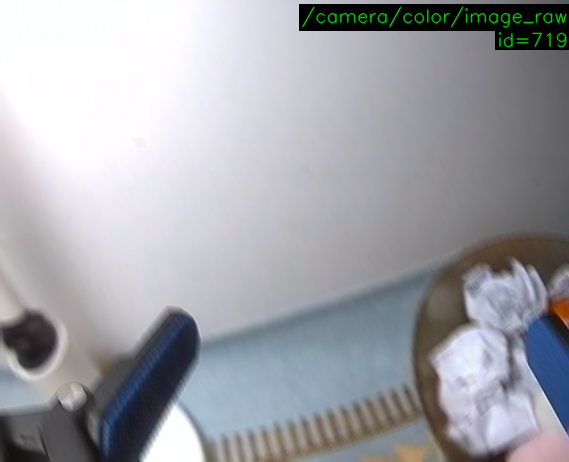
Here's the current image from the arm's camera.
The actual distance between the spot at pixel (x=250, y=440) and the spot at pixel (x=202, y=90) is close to 228mm.
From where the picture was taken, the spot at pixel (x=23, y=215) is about 218mm away.
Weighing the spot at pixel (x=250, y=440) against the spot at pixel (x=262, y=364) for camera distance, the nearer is the spot at pixel (x=250, y=440).
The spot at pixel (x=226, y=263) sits 274mm from the camera.
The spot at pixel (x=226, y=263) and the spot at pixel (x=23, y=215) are 147mm apart.
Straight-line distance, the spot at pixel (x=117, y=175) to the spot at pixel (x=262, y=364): 178mm.
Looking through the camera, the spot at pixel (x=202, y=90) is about 199mm away.
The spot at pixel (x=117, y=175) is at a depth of 218mm.
